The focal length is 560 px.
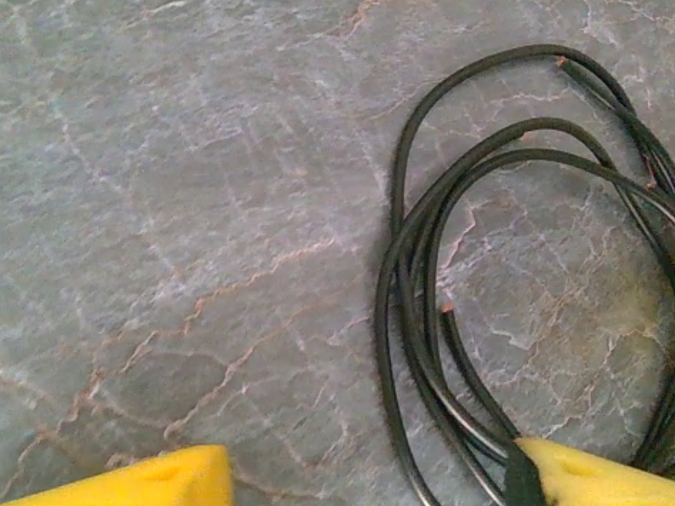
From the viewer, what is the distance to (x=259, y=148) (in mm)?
137

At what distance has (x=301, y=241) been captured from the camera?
0.137m

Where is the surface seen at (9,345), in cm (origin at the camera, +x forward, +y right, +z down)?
(11.3, -6.5, 1.8)

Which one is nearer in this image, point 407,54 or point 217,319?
point 217,319

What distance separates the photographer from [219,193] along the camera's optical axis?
0.433ft

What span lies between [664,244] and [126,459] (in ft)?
0.540

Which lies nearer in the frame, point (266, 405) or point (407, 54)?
point (266, 405)

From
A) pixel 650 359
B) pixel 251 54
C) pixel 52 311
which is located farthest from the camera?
pixel 650 359

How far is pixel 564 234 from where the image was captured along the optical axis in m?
0.164

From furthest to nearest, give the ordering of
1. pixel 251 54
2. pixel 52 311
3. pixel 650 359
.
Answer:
1. pixel 650 359
2. pixel 251 54
3. pixel 52 311

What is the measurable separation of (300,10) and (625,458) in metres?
0.154

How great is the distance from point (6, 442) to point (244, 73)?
0.313ft

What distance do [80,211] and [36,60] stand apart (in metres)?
0.034

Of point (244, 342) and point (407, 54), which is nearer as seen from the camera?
point (244, 342)

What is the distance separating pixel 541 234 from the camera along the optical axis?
0.527ft

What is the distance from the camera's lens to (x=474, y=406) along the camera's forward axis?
144 mm

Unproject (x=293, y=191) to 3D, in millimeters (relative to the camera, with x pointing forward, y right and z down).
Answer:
(138, -11, -15)

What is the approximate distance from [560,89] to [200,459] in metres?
0.151

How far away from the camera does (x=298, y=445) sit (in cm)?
12.8

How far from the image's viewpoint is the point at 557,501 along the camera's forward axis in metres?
0.068

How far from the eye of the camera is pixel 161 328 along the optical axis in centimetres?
12.3

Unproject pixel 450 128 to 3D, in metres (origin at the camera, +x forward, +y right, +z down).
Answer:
(0.156, 0.032, -0.035)

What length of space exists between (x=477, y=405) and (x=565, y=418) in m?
0.029
